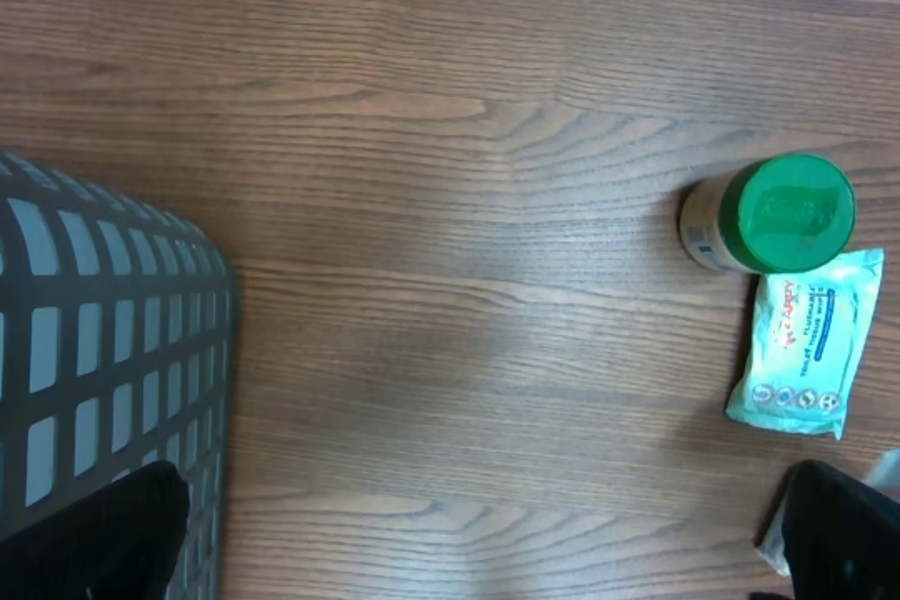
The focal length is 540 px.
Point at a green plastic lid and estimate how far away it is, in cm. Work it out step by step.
Location: (789, 205)
Edges: (779, 157), (795, 271)
Apparent span = √((795 - 779)² + (271 - 157)²) = 115 px
Real span ≈ 6.2 cm
Depth = focal length · real span / apparent span = 540 · 6.2 / 115 = 29.1 cm
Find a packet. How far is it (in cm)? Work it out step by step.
Location: (814, 307)
Edges: (754, 321), (862, 349)
Apparent span = √((862 - 754)² + (349 - 321)²) = 112 px
Real span ≈ 7.3 cm
Depth = focal length · real span / apparent span = 540 · 7.3 / 112 = 35.2 cm
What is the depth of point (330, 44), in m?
0.368
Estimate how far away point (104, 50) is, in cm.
36.8
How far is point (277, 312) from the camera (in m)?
0.381
